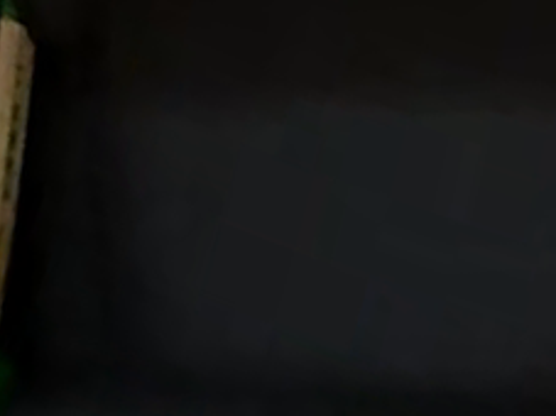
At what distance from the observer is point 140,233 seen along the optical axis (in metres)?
0.809

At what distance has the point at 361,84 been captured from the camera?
860 millimetres

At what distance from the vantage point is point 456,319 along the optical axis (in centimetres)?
90.1

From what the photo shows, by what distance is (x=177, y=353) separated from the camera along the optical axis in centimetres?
83.0

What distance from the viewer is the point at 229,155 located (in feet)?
2.722

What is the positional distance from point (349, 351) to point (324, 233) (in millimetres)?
71

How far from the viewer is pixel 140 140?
80.4 centimetres

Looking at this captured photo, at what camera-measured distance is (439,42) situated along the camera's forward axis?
87.1 centimetres

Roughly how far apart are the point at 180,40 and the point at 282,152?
0.088 m

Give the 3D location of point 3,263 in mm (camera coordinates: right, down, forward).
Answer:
(-138, 28, 774)

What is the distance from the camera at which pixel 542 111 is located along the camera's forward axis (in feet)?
2.938

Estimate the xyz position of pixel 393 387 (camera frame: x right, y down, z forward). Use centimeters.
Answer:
(6.6, 10.4, 89.1)

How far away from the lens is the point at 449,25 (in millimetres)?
868

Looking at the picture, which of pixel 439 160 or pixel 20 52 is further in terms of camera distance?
pixel 439 160

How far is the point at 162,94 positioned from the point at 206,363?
0.151m

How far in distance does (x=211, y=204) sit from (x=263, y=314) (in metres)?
0.071

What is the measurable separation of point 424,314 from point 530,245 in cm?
7.8

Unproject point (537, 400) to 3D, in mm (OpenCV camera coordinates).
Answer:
(153, 114, 913)

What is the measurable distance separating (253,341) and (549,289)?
0.187 metres

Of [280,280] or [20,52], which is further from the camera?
[280,280]
